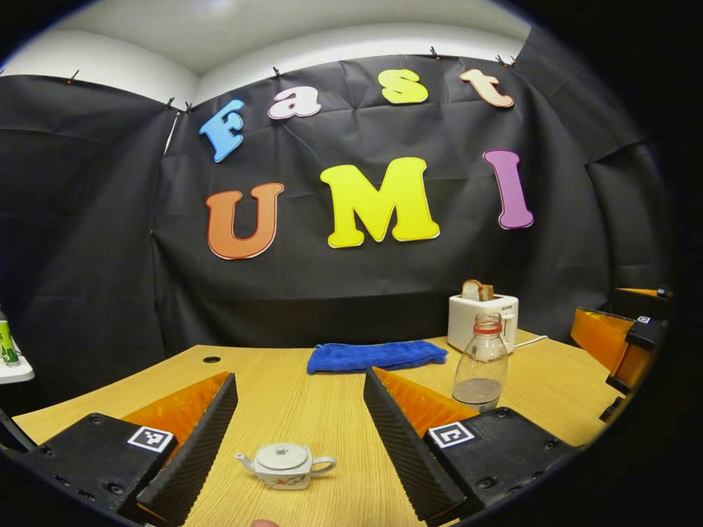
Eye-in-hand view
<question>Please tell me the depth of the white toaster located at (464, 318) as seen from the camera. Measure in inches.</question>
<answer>I'd say 23.6 in.</answer>
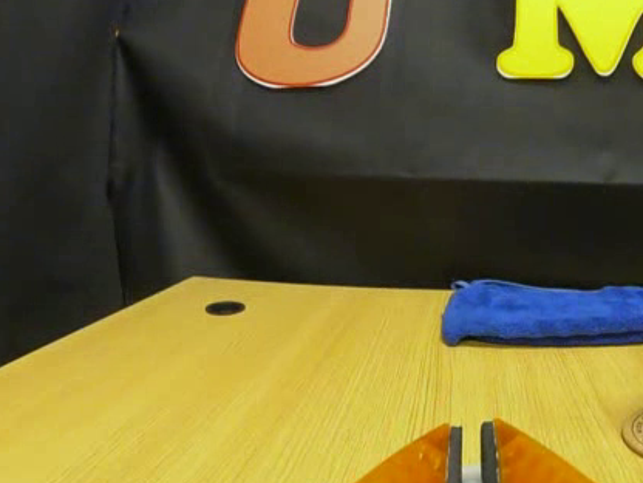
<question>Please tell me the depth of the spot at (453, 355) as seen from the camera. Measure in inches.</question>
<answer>I'd say 18.6 in.</answer>
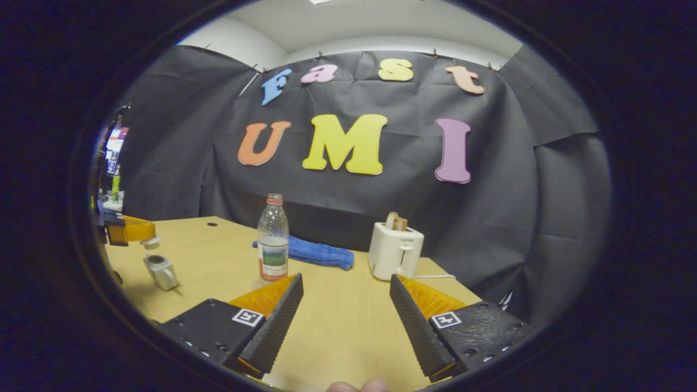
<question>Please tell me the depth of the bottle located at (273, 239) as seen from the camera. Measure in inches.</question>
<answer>I'd say 10.8 in.</answer>
